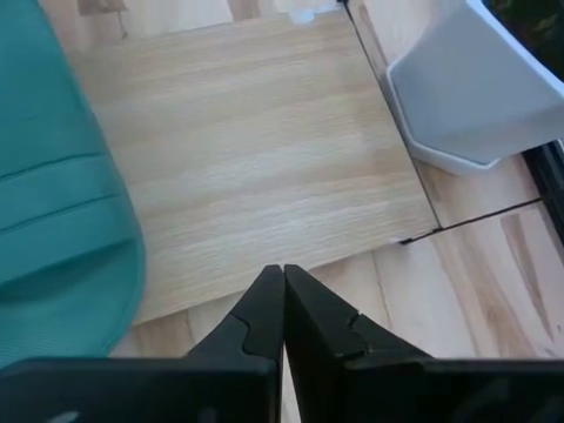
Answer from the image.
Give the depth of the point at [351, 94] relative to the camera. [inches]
approximately 11.5 in
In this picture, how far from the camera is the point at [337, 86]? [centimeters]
approximately 29.1 cm
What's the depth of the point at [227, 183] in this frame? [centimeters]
approximately 25.1 cm
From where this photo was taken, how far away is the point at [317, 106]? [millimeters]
approximately 283 mm
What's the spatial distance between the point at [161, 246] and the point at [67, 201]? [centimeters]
approximately 6.6 cm
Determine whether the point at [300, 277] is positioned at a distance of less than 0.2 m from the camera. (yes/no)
yes
